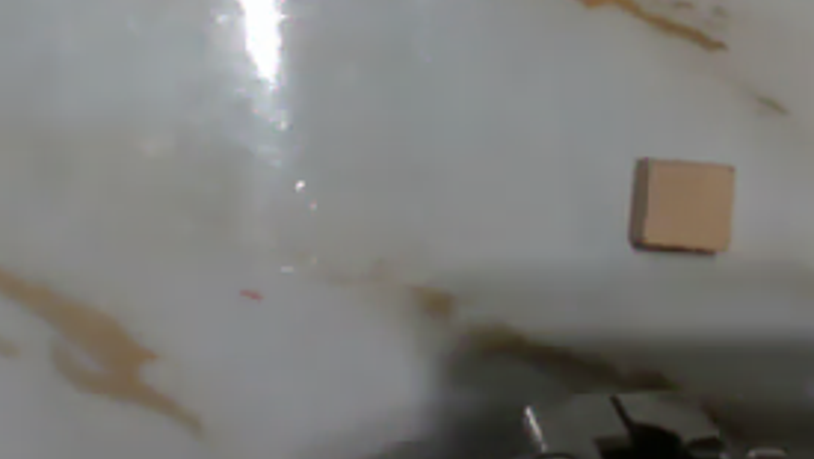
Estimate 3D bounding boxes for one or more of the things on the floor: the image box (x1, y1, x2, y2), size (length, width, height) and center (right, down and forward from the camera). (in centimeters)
1. tan wooden block: [630, 160, 734, 252], [2.1, 2.1, 2.0], [6.4, -0.6, 32.2] cm

